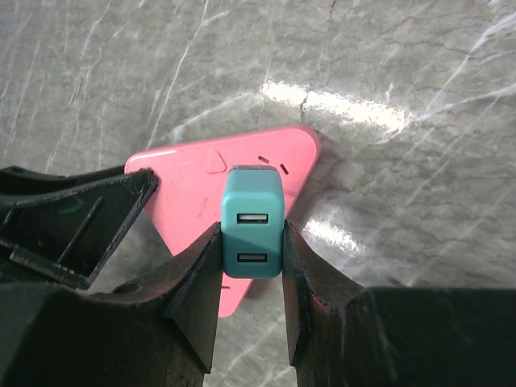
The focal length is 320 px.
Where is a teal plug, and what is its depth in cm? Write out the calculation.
Position in the image: (253, 199)
Edge pixels: (221, 222), (284, 222)
Apparent span = 284 − 221 = 63 px
Physical span ≈ 2.5 cm
Distance = focal length × physical span / apparent span = 320 × 2.5 / 63 = 12.7 cm
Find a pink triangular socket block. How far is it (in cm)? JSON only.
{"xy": [192, 169], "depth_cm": 21.2}
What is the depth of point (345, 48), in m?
0.205
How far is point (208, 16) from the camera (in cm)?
25.8
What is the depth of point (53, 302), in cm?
3.5
